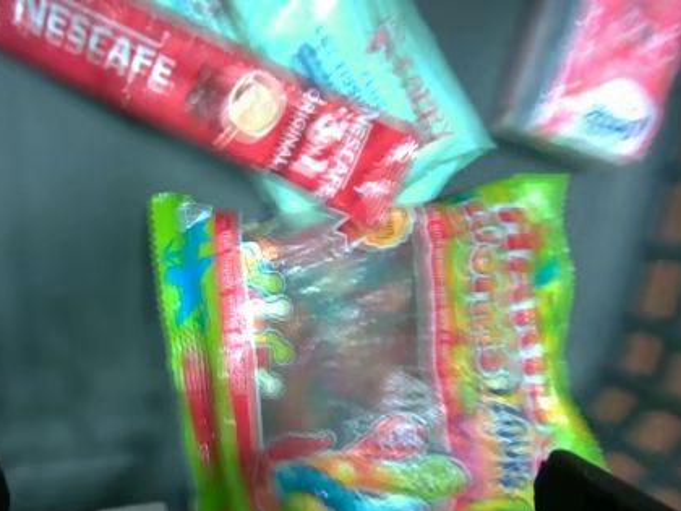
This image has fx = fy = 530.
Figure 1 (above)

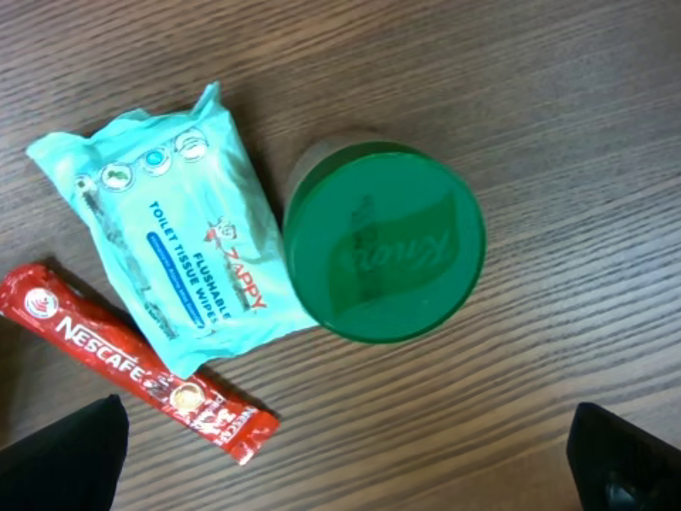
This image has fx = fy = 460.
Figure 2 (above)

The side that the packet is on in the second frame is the left.
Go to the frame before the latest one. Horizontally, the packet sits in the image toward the right.
